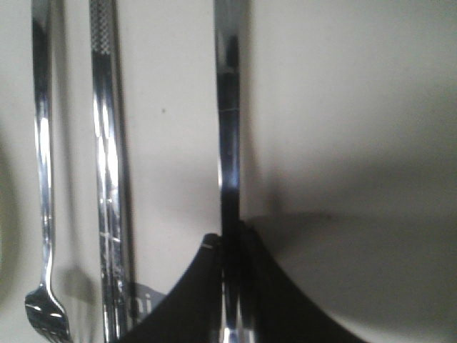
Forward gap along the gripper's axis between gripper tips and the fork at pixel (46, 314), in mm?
about 19 mm
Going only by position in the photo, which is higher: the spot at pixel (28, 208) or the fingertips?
the spot at pixel (28, 208)
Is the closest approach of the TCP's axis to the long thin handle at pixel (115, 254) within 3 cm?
no
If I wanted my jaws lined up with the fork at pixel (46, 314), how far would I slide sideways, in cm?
left: 7.8 cm
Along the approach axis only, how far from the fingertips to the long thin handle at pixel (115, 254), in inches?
about 1.1 in
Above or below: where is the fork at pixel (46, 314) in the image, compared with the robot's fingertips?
below
